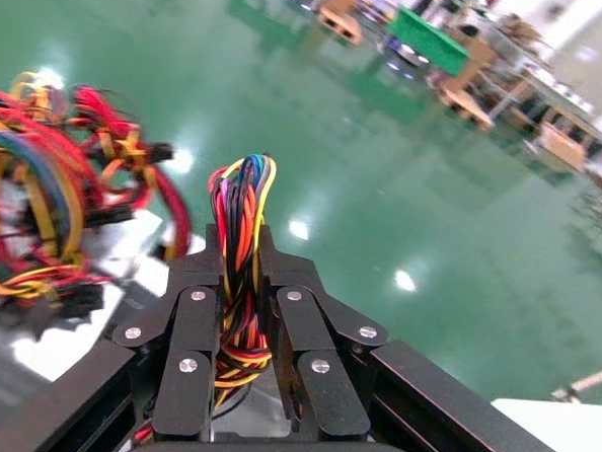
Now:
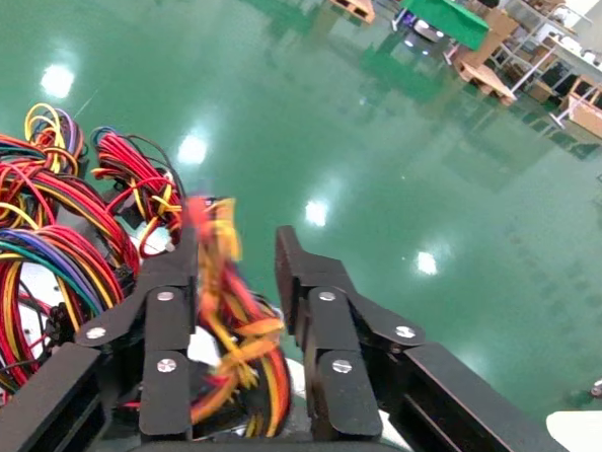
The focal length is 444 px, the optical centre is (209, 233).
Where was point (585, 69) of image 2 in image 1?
[557, 100]
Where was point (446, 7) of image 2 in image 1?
[429, 34]
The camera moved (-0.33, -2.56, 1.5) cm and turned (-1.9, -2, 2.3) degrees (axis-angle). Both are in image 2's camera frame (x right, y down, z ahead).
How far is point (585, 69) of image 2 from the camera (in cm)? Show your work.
In image 1: (557, 100)
Lens distortion: small
Corrected for the turn = (557, 100) rotated by (1.9, 2, -2.3) degrees = (581, 65)
Disparity in x = 581 - 585 = -4 px, too small to triangulate
Estimated depth: about 365.4 cm
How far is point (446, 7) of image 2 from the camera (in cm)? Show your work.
In image 1: (429, 34)
Lens distortion: small
Corrected for the turn = (429, 34) rotated by (1.9, 2, -2.3) degrees = (444, 3)
Disparity in y = 3 - 7 = -4 px, too small to triangulate
Estimated depth: about 309.6 cm
